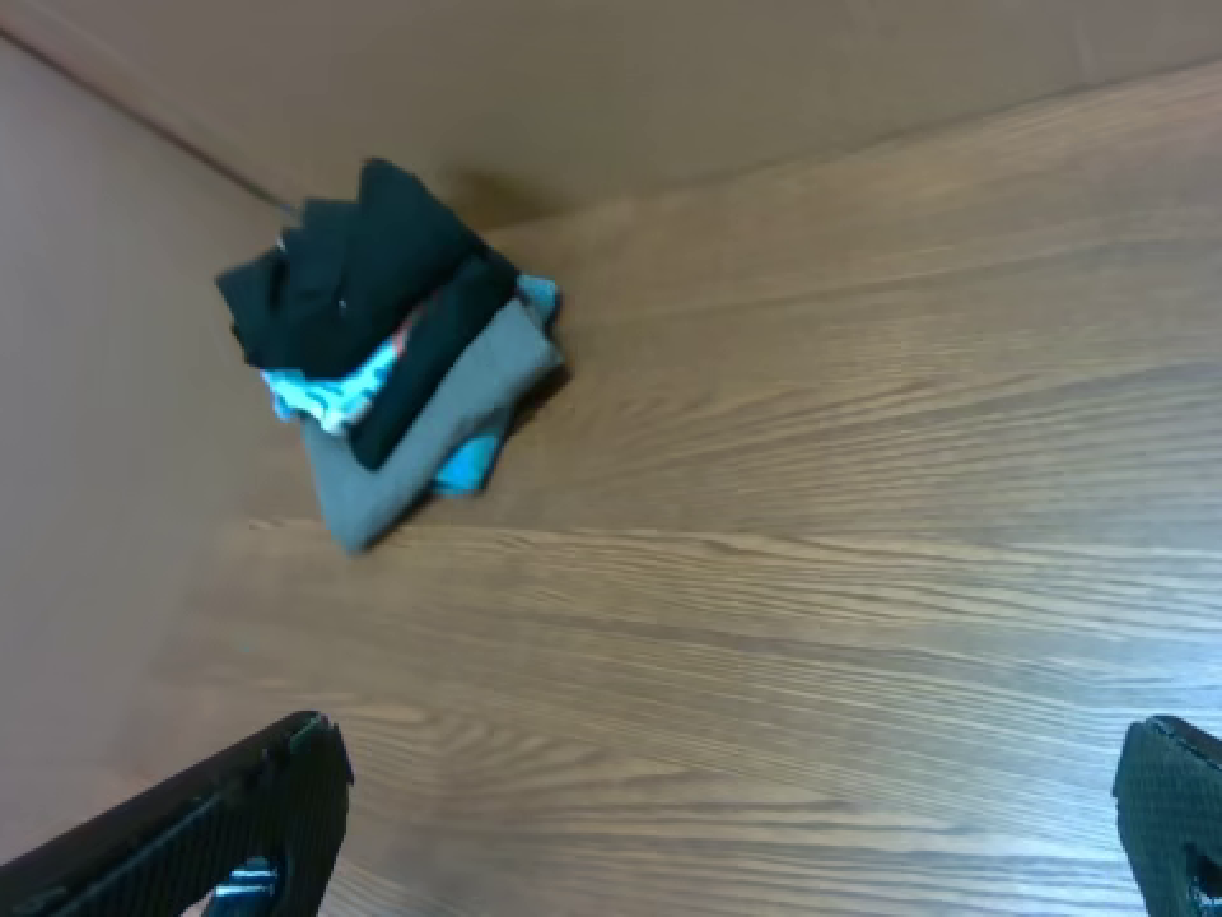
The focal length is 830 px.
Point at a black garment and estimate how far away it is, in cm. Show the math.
Location: (479, 289)
Opposite edges: (352, 450), (502, 257)
Apparent size = √((502 - 352)² + (450 - 257)²) = 244 px
True size ≈ 22.6 cm
Distance = focal length · true size / apparent size = 830 · 22.6 / 244 = 76.9 cm
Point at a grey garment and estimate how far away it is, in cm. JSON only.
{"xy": [510, 355], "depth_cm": 74.5}
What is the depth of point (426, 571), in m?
0.754
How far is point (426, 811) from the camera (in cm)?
62.6
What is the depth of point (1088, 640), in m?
0.457
